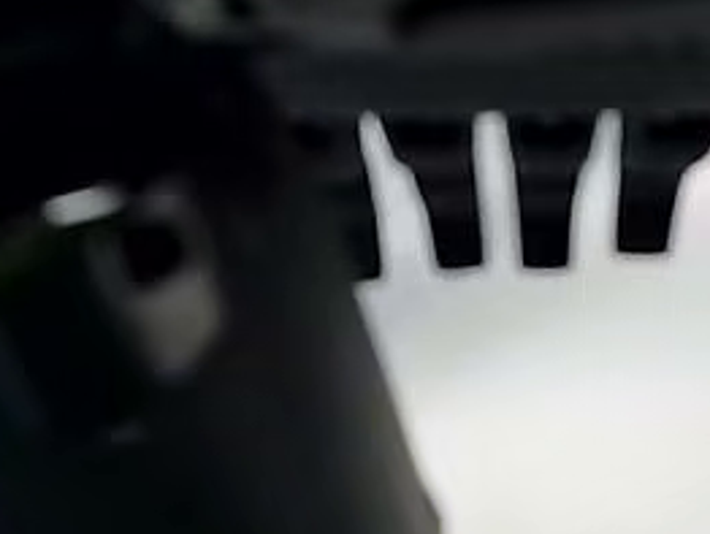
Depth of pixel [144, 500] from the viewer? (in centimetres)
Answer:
6.5
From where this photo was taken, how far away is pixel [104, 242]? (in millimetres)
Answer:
63
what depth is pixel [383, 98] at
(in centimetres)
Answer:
7.2
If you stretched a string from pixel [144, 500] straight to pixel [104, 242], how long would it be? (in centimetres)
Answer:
1.9
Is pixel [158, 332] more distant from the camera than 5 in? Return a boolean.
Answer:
false
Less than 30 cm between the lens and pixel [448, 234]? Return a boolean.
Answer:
true
